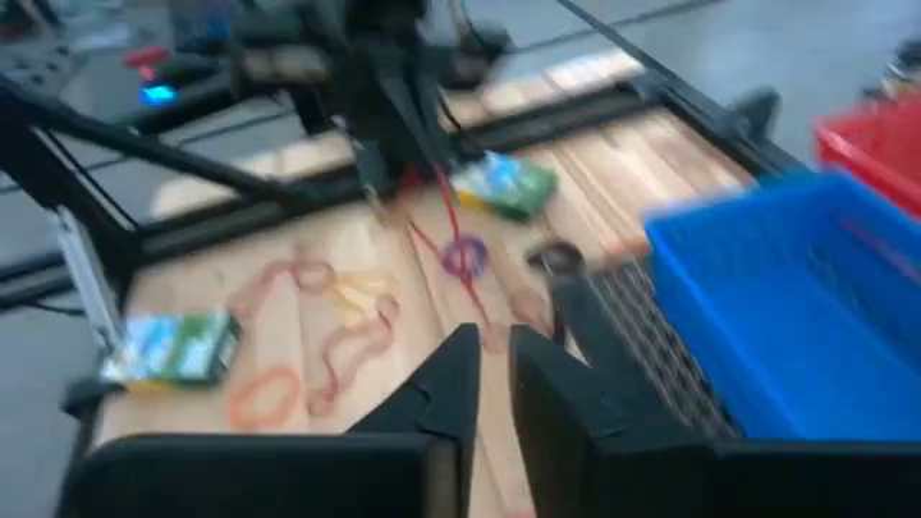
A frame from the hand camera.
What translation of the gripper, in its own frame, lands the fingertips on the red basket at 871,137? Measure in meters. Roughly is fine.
right by 0.24m, up by 0.03m, forward by 0.19m
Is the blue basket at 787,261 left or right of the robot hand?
right
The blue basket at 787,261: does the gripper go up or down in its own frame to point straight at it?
down
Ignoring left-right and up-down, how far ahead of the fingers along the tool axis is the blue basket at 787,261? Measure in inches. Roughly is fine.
6in
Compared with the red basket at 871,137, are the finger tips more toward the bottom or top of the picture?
bottom
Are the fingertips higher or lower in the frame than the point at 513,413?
higher
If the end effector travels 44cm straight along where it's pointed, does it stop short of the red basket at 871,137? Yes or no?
no
